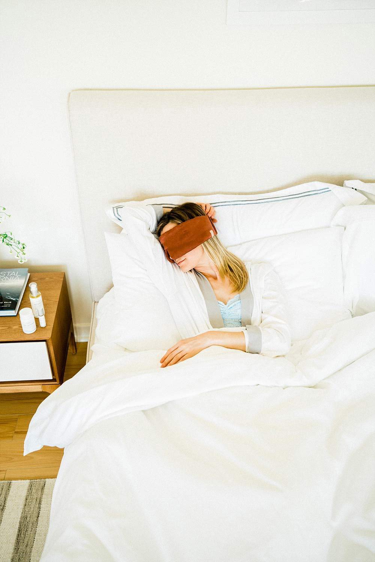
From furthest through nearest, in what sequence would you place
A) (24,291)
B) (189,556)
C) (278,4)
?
(24,291), (278,4), (189,556)

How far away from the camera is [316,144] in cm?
157

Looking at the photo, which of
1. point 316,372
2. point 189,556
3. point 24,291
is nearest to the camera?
point 189,556

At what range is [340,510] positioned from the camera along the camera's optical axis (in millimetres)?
826

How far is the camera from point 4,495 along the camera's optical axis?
142cm

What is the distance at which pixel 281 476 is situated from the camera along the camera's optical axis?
34.4 inches

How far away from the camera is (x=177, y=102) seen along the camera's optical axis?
1459 mm

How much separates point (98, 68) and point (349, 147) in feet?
3.44

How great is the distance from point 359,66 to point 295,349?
1.16m

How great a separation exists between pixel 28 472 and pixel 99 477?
0.77 metres

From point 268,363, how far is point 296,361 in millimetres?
174

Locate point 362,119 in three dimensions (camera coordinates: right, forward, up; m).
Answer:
(0.70, 1.53, 0.65)

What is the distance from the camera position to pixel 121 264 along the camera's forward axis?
1462 mm

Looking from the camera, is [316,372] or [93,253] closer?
[316,372]

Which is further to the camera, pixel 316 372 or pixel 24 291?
pixel 24 291

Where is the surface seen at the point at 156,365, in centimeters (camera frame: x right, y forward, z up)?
(-10, 117, -26)

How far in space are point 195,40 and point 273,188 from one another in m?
0.64

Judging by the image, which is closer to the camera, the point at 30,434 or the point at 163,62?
the point at 30,434

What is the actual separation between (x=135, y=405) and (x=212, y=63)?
4.22 ft

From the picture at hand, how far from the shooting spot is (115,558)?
80cm

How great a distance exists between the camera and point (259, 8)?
1.38 metres

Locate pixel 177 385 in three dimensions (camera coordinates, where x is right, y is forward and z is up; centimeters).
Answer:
(-3, 106, -29)

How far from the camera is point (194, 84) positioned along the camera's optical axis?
1.52m
